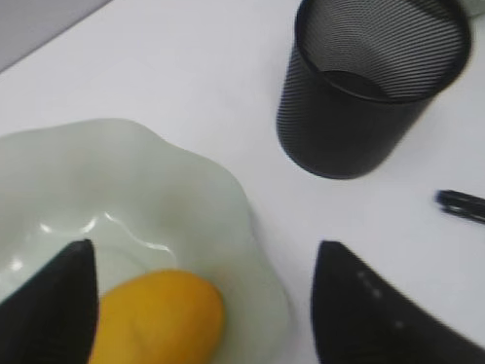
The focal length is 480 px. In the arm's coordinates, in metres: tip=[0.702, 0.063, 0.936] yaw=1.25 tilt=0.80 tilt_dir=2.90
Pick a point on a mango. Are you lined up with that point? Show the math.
Mango: pixel (158, 330)
Going straight down, the gripper lands at: (217, 320)
Error right in the image ~ -0.028 m
Error up in the image ~ -0.006 m
Image right, in the arm's axes = (cos(yaw), sin(yaw)) = (cos(1.25), sin(1.25)) = (0.315, 0.949)
Image up, in the arm's axes = (-sin(yaw), cos(yaw)) = (-0.949, 0.315)
Move = error right * image right + error up * image up = -0.028 * (0.315, 0.949) + (-0.006) * (-0.949, 0.315) = (-0.003, -0.028) m
Target = tip + move = (0.702, 0.063) + (-0.003, -0.028) = (0.699, 0.035) m
Distance to move = sqrt((-0.003)**2 + (-0.028)**2) = 0.028 m
Lined up (within 0.02 m)? 0.028 >= 0.02, so no
